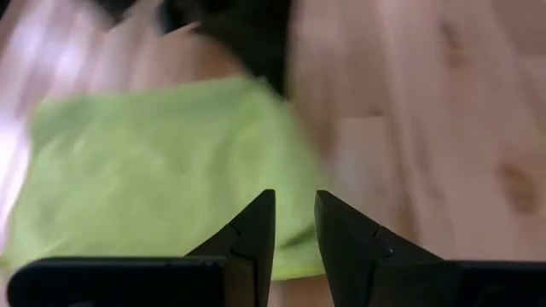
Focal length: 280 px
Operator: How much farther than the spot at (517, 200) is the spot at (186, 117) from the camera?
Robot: Around 52 millimetres
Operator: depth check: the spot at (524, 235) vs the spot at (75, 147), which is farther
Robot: The spot at (75, 147)
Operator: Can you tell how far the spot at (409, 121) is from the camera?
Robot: Around 192 millimetres
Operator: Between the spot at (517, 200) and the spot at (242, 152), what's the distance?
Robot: Around 176 millimetres
